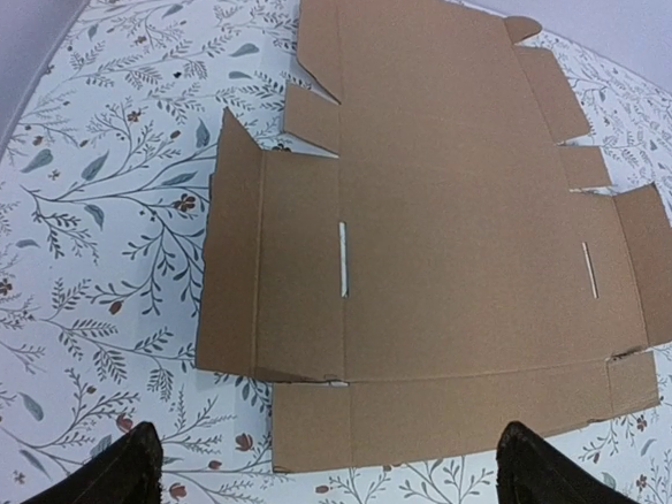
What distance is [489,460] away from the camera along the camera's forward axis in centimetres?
25.3

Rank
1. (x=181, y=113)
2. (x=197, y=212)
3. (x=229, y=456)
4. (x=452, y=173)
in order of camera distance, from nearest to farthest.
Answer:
1. (x=229, y=456)
2. (x=197, y=212)
3. (x=181, y=113)
4. (x=452, y=173)

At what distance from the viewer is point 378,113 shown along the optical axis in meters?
0.353

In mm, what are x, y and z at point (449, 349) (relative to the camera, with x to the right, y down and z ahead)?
(85, 73, 280)

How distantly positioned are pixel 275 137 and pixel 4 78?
0.308 metres

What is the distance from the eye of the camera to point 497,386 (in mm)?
276

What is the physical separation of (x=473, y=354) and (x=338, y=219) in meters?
0.148

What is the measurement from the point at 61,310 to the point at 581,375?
1.404ft

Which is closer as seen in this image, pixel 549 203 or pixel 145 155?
pixel 145 155

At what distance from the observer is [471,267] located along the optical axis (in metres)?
0.310

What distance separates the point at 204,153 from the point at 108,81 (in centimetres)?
14.2

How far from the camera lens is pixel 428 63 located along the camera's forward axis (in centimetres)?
40.1

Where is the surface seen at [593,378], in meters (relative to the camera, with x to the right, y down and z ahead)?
(0.236, 0.116, 0.295)

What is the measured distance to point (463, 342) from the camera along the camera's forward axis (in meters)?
0.284

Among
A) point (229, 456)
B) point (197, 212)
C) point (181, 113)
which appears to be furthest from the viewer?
point (181, 113)

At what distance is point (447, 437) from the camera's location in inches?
10.02

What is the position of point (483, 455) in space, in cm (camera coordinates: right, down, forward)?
(11.1, 15.2, 25.4)

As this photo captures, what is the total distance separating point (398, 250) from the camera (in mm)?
303

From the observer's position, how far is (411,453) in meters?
0.246

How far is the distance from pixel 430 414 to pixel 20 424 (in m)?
0.297

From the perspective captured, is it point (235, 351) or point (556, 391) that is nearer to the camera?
point (235, 351)

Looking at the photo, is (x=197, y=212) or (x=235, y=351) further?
(x=197, y=212)

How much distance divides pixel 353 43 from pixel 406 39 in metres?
0.071
